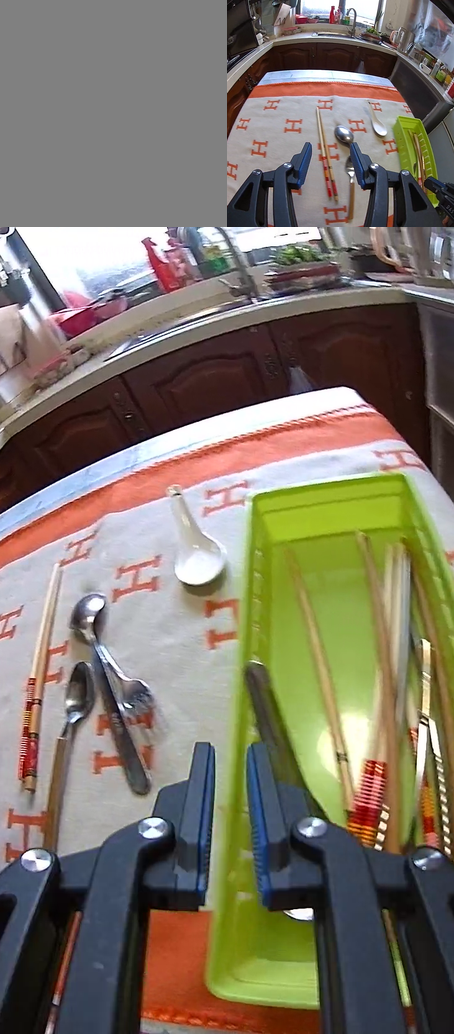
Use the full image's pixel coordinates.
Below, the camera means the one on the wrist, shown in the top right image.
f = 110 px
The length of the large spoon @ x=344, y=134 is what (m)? 0.053
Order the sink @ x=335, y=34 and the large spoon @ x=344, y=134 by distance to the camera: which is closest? large spoon
